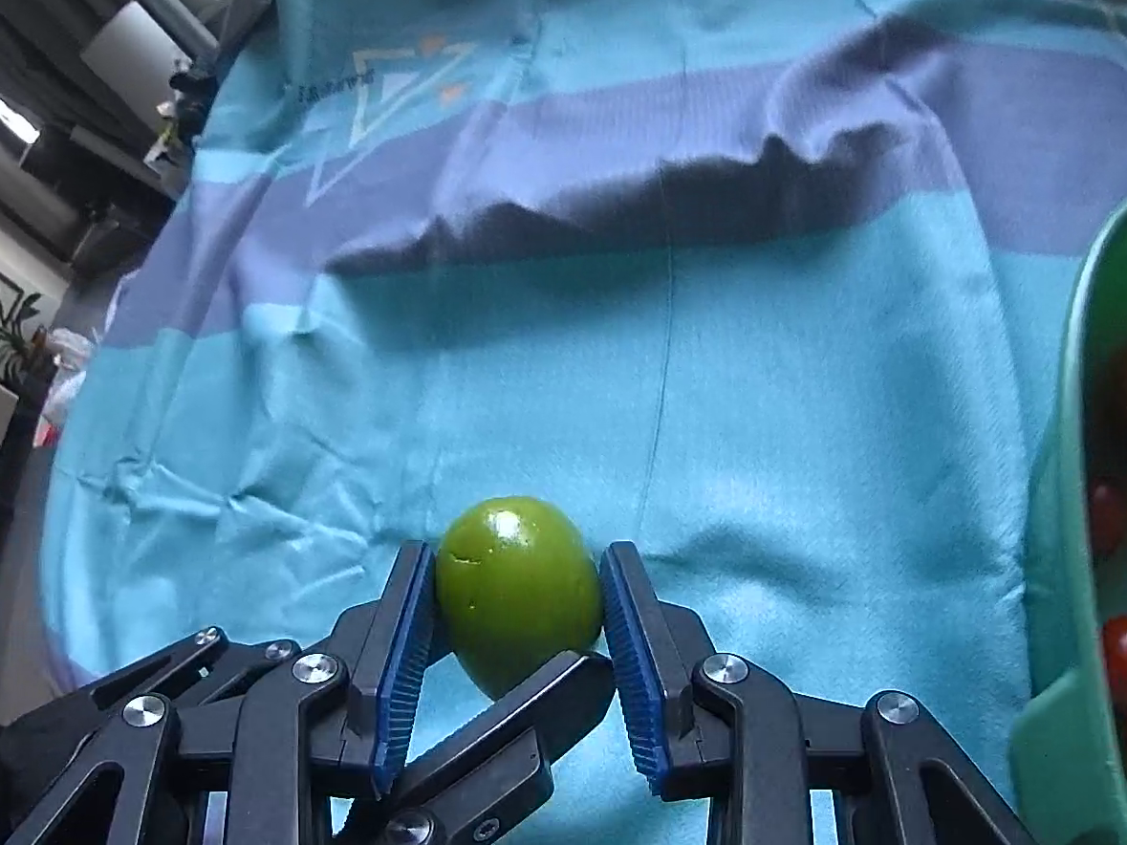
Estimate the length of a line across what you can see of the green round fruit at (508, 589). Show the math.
Actual span ~ 3.1 cm
Opposite edges: (446, 624), (585, 547)
Span in pixels = sqrt((585 - 446)**2 + (624 - 547)**2) = 159 px
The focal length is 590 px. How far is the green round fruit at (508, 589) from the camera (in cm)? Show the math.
Depth = focal length * actual span / span in pixels = 590 * 3.1 / 159 = 11.5 cm
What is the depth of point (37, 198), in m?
1.62
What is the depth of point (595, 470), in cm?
20.7
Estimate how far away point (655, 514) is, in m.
0.19
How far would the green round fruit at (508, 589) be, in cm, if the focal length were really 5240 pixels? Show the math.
Depth = focal length * actual span / span in pixels = 5240 * 3.1 / 159 = 102.2 cm
